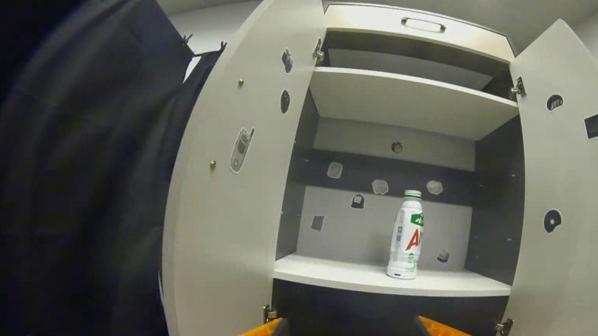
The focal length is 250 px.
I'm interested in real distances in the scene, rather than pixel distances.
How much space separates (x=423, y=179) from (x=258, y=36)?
591 millimetres

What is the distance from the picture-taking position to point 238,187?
26.8 centimetres

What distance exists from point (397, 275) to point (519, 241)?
26.8 cm

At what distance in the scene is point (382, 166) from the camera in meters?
0.662

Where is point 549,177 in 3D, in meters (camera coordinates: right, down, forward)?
(0.411, -0.004, 0.255)

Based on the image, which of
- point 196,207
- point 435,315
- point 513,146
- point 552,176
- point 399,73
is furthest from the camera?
point 399,73

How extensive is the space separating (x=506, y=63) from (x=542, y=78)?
172 mm

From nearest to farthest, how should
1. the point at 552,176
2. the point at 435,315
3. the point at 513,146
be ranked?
the point at 552,176 < the point at 513,146 < the point at 435,315

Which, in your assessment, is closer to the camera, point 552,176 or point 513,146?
point 552,176

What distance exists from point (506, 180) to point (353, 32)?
21.38 inches

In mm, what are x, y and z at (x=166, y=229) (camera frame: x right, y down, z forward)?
(-107, 48, 169)

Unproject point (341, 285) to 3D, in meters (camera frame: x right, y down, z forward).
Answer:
(0.064, 0.222, 0.367)

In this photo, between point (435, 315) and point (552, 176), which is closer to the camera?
point (552, 176)

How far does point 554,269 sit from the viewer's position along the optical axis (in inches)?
7.36

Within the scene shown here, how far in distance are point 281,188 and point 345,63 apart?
489 millimetres

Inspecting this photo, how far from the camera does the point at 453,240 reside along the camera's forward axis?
1.882 feet

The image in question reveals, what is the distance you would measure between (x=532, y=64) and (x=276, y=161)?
565 mm

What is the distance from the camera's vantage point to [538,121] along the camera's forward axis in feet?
0.973

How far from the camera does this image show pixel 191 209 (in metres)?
0.189

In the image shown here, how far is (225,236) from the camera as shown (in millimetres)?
241

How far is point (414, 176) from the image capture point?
63.7 centimetres

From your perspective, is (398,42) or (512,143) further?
(398,42)

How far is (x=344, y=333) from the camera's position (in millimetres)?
439
